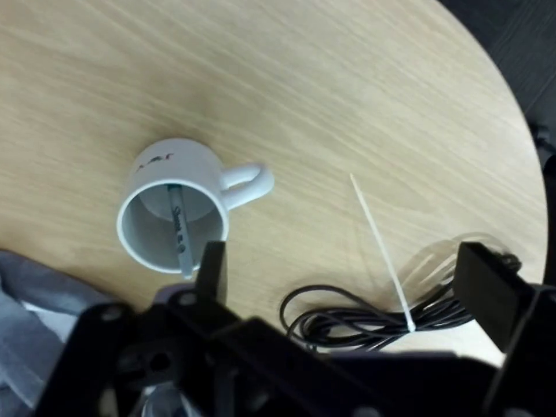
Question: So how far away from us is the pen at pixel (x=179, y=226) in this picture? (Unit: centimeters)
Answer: 36.9 cm

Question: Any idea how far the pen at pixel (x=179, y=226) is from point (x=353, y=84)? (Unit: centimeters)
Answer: 21.9 cm

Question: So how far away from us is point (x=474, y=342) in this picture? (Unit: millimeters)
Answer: 591 mm

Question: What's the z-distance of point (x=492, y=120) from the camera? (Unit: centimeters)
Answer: 46.6 cm

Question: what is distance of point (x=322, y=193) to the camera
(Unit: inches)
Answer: 18.5 in

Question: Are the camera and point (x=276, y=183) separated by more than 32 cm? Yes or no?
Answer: yes

